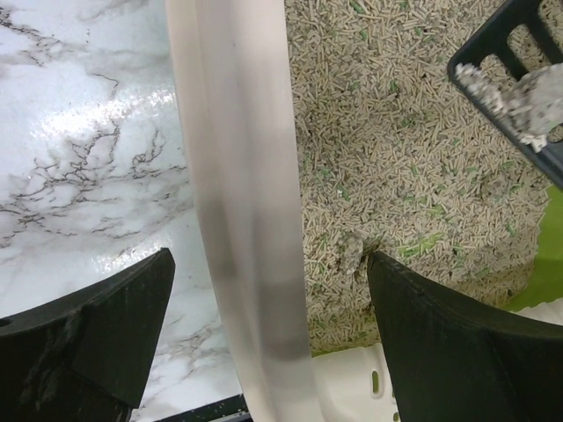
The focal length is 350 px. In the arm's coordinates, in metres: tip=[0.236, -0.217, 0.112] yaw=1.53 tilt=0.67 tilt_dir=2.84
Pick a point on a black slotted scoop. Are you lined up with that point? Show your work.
Black slotted scoop: pixel (489, 40)
Spot straight below the gripper: (269, 258)
Offset right in the image ~ 0.073 m
Offset up in the image ~ 0.084 m
Image right, in the arm's axes = (cos(yaw), sin(yaw)) = (cos(1.53), sin(1.53)) = (0.041, 0.999)
Image up, in the arm's axes = (-sin(yaw), cos(yaw)) = (-0.999, 0.041)
Move = offset right * image right + offset up * image up = 0.073 * (0.041, 0.999) + 0.084 * (-0.999, 0.041) = (-0.081, 0.076) m
Target = tip + move = (0.236, -0.217) + (-0.081, 0.076) = (0.155, -0.141) m
Length of the move = sqrt((-0.081)**2 + 0.076**2) = 0.111 m
Lined up (within 0.02 m)? 0.111 >= 0.02, so no
